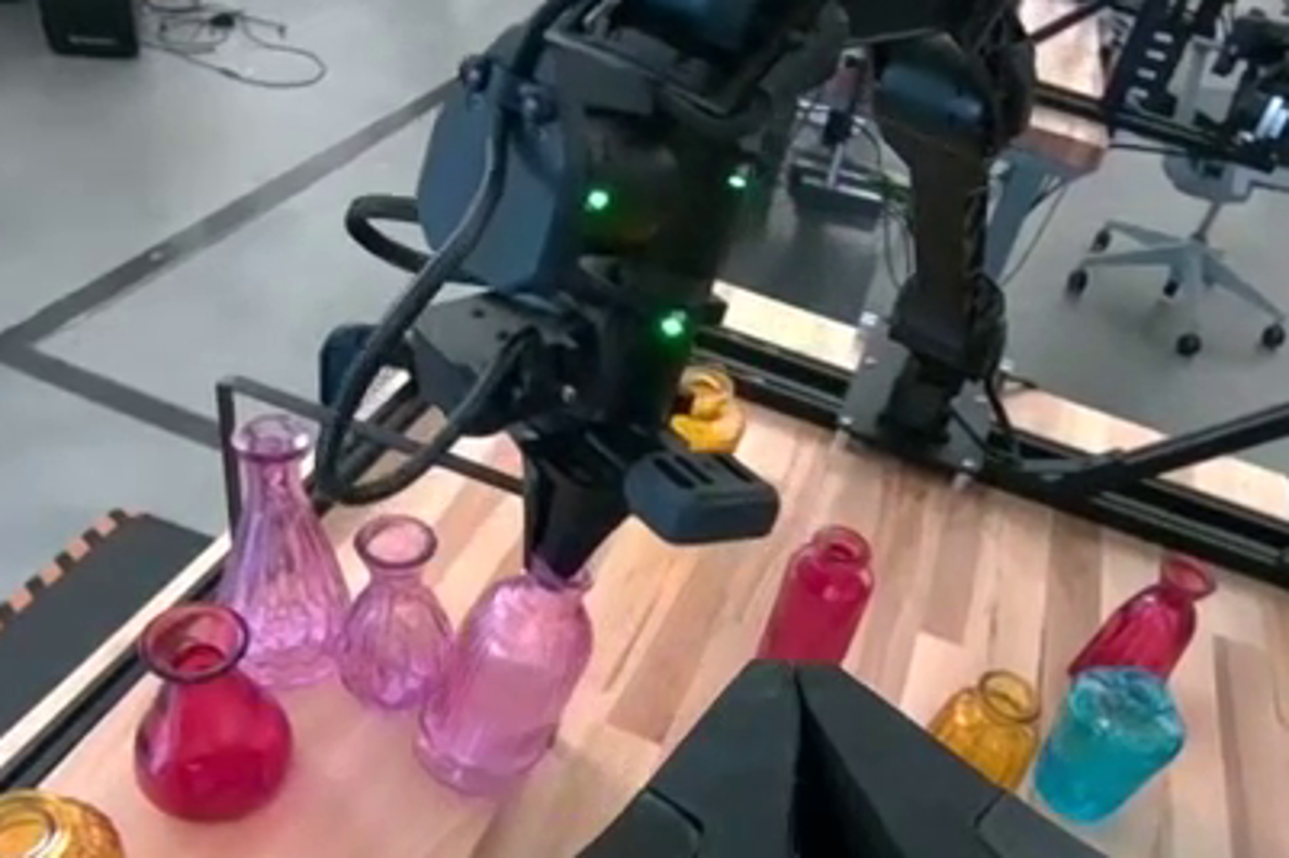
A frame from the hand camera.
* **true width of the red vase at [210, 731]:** 0.059 meters.
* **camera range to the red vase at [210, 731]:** 0.455 meters.
